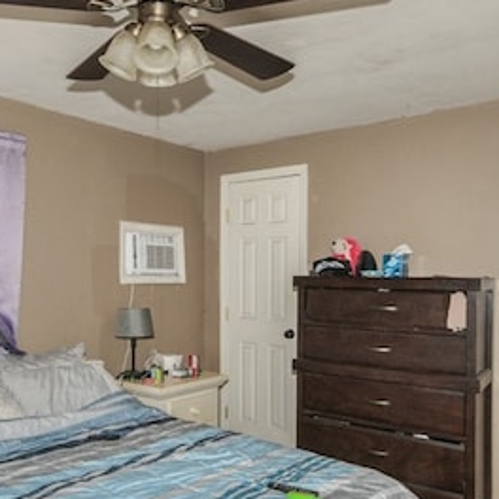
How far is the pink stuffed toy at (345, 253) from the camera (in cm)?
361.5
